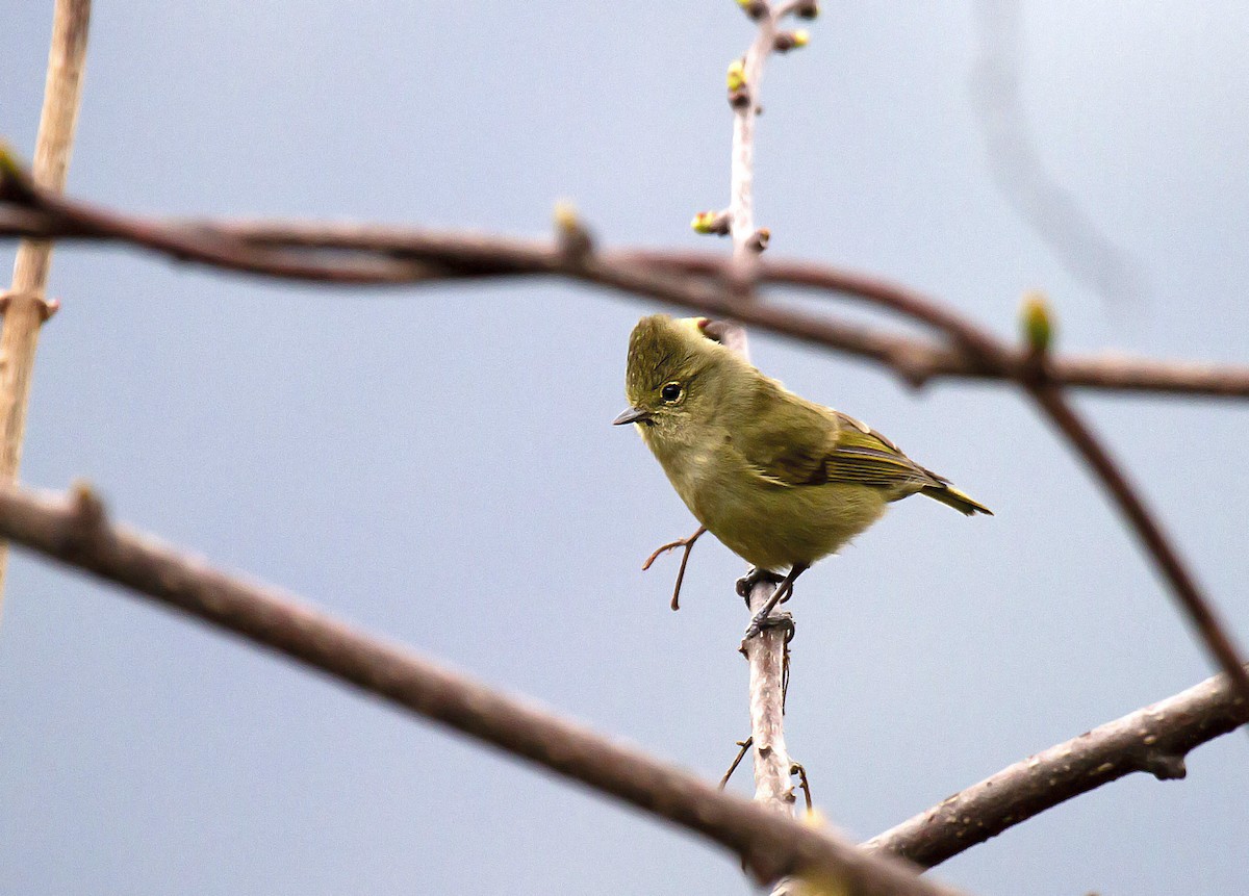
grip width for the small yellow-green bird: 0.034m
